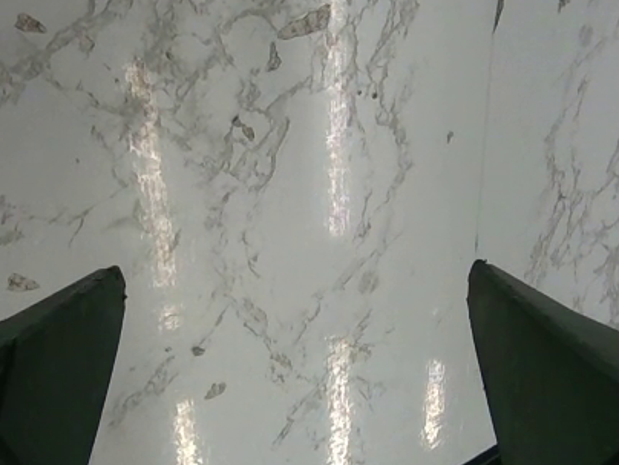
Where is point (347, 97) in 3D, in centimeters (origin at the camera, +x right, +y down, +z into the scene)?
(1.7, -6.0, 26.6)

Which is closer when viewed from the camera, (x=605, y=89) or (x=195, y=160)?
(x=195, y=160)

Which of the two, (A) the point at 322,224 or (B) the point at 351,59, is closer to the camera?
(B) the point at 351,59

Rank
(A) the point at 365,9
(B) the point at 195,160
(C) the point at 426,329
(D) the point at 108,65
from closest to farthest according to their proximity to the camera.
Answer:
1. (D) the point at 108,65
2. (B) the point at 195,160
3. (A) the point at 365,9
4. (C) the point at 426,329

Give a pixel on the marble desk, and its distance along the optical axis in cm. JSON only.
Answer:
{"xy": [259, 62], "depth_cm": 23.7}

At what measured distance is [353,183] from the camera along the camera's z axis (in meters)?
0.28

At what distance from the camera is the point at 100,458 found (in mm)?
257

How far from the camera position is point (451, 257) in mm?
342

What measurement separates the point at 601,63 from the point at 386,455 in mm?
270

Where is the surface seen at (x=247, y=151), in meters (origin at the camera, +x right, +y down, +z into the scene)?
(-0.026, -0.034, 0.247)

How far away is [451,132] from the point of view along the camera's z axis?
0.31 meters

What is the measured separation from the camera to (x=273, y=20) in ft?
0.77

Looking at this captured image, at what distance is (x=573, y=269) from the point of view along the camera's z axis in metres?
0.42

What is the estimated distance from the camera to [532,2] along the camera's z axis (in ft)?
1.02

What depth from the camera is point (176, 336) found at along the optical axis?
10.15 inches

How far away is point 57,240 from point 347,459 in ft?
0.71

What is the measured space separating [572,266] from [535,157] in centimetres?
10.3

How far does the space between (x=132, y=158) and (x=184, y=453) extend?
14.3 cm
